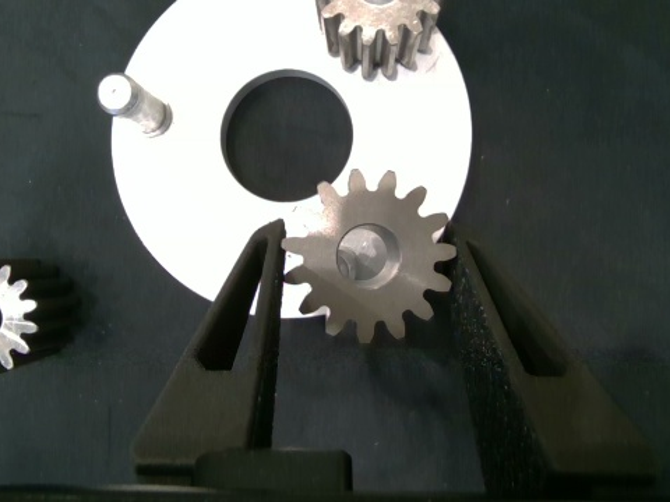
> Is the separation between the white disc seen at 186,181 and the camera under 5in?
no
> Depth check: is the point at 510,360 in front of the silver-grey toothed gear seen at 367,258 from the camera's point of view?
yes
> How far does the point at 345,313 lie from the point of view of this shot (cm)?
10.5cm or so.
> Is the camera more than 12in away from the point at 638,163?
no
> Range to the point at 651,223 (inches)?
The point at 651,223 sits about 6.7in away.
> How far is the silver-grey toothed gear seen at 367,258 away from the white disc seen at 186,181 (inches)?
That's roughly 3.6in.
